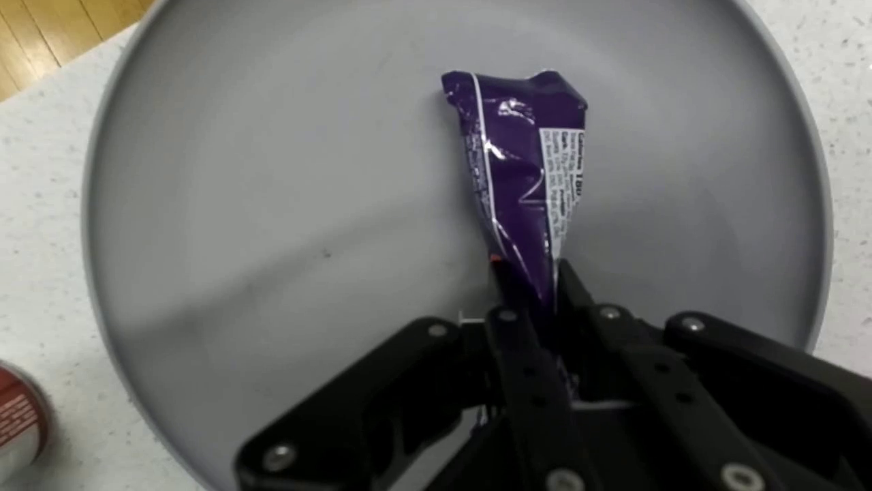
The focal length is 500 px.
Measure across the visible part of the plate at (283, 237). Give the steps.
Actual size ≈ 25.4 cm
Edge pixels: (89, 272), (801, 96)
Size in pixels = √((801 - 89)² + (272 - 96)²) = 733 px
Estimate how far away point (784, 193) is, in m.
0.166
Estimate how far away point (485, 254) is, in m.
0.189
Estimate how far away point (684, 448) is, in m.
0.075
